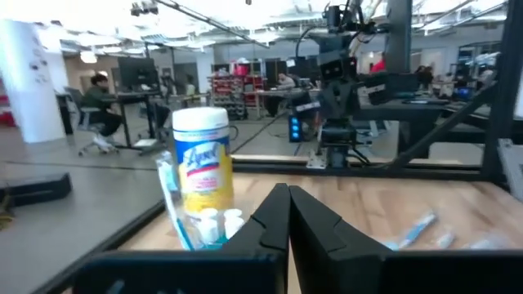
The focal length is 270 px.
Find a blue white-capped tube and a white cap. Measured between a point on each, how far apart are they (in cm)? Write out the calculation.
Blue white-capped tube: pixel (427, 220), depth ≈ 45.9 cm
White cap: pixel (198, 118), depth ≈ 47.6 cm
Difference across the image ≈ 44.1 cm
Depth difference = 47.6 - 45.9 = 1.7 cm
Total distance = sqrt(difference across the image^2 + depth difference^2) = sqrt(44.1^2 + 1.7^2) = 44.1 cm
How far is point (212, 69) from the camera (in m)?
5.077
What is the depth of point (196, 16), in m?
4.959
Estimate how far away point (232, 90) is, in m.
5.028
